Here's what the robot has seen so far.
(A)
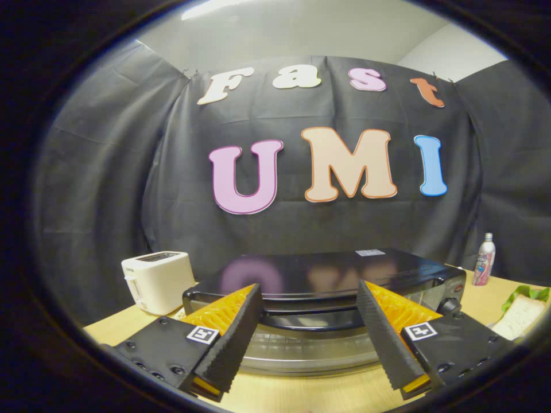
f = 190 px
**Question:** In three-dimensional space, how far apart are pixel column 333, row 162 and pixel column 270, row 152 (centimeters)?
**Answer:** 24.2 centimeters

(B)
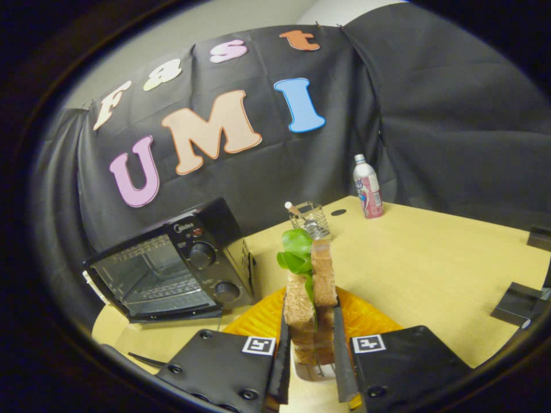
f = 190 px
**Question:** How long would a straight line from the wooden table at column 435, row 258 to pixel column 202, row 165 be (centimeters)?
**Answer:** 79.3 centimeters

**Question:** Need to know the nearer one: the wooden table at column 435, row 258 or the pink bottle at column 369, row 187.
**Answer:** The wooden table

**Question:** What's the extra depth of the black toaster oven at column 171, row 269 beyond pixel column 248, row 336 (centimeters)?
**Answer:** 35.6 centimeters

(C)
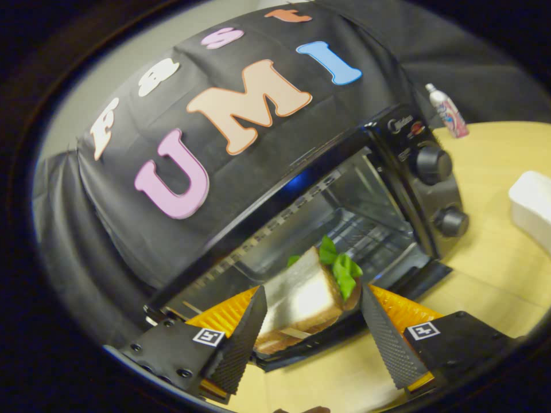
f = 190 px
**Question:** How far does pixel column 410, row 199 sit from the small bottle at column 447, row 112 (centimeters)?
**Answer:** 45.4 centimeters

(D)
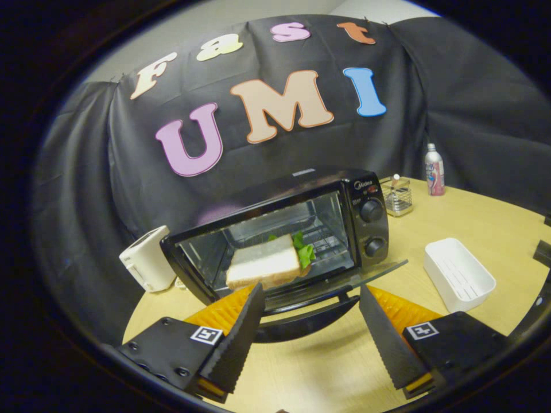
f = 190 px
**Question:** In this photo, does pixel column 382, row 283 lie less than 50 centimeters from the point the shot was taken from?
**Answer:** Yes

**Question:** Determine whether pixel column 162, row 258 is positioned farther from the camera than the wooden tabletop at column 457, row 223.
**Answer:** Yes

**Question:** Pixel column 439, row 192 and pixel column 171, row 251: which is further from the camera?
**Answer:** Pixel column 439, row 192

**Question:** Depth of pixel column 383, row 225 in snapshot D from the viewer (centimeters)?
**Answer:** 26.4 centimeters

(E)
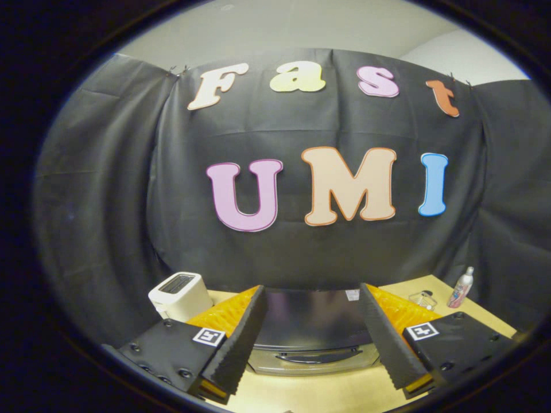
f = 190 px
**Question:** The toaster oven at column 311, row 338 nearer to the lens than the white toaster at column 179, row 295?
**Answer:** Yes

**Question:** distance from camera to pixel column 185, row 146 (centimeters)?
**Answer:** 71.9 centimeters

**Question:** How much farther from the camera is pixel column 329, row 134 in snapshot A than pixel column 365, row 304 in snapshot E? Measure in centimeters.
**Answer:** 55.2 centimeters

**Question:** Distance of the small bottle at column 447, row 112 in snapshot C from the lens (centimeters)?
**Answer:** 27.1 centimeters

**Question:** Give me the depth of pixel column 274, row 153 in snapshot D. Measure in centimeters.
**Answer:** 71.4 centimeters

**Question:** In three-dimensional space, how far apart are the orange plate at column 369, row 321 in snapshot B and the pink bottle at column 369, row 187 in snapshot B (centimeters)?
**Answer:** 44.9 centimeters

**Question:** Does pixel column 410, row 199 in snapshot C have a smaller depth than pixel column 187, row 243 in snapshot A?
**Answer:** Yes

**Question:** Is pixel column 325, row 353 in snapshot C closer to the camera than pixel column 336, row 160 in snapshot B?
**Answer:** Yes

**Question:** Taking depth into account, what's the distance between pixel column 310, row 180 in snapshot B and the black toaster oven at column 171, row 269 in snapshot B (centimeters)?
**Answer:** 63.7 centimeters

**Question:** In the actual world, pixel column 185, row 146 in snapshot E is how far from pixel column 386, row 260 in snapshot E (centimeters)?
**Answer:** 104.0 centimeters

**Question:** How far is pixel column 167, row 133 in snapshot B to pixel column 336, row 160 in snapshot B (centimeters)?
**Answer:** 75.8 centimeters

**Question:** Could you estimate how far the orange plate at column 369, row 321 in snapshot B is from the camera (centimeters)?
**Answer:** 7.4 centimeters

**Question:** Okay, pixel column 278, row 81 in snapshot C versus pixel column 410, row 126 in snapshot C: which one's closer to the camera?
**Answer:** Pixel column 410, row 126 in snapshot C

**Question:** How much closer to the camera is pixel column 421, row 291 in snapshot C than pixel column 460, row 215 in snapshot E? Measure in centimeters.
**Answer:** 43.1 centimeters

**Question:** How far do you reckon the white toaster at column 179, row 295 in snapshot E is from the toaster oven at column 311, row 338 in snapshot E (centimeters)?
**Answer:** 40.3 centimeters

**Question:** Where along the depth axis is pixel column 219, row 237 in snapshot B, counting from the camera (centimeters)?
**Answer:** 28.4 centimeters

